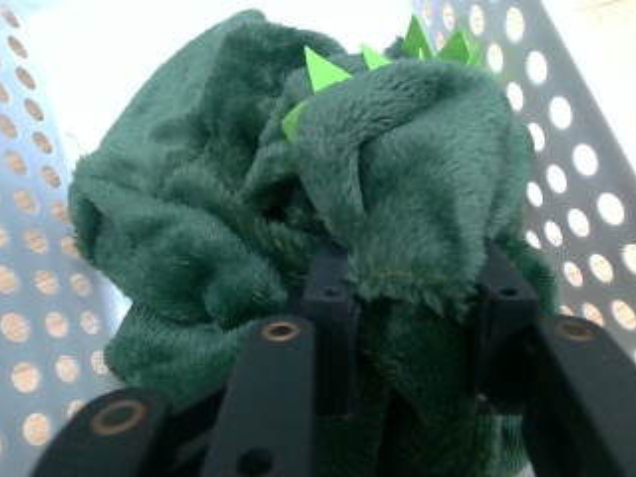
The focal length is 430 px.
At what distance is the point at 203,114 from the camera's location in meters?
0.140

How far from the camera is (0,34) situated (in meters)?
0.171

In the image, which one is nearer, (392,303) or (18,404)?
(392,303)

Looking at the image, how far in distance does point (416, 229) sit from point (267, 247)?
2.22 inches

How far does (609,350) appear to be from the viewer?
62 millimetres

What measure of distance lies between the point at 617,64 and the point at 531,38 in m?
0.097

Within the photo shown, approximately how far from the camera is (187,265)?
0.131 m

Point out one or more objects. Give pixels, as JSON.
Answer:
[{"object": "dark green plush cloth", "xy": [263, 199]}]

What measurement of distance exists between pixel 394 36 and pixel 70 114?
138 mm

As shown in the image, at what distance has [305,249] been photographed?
0.332 feet

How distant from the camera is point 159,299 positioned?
0.449 feet

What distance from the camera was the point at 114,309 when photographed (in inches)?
6.78

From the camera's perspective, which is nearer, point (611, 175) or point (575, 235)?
point (611, 175)

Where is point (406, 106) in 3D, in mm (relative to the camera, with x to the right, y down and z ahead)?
(17, -26, 84)

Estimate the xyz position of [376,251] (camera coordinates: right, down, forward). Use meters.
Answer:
(0.011, 0.002, 0.079)

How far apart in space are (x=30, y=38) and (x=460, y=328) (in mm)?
206

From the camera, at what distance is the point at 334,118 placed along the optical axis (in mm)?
82

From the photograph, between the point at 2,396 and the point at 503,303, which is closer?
the point at 503,303
